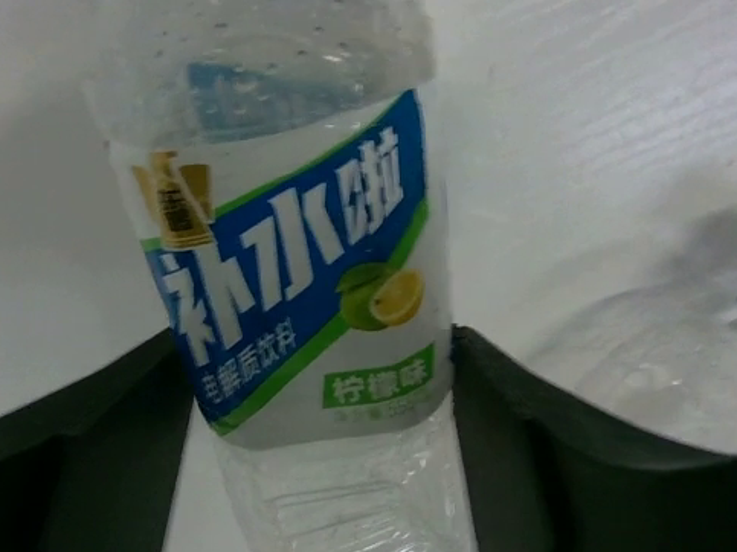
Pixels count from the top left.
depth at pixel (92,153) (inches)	6.4
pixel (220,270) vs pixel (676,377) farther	pixel (676,377)
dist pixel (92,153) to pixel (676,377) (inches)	7.8
